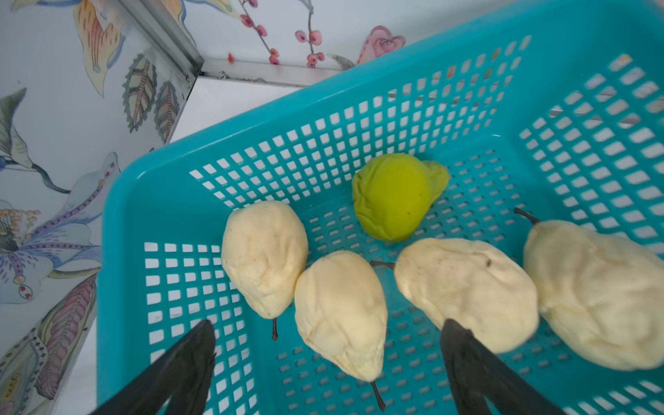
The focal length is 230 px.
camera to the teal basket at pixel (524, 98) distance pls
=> around 7.3 in
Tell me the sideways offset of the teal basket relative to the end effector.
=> right: 6.2 in
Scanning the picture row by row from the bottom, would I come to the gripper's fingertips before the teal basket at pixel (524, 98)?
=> yes
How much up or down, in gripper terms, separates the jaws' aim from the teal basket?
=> up: 2.9 in
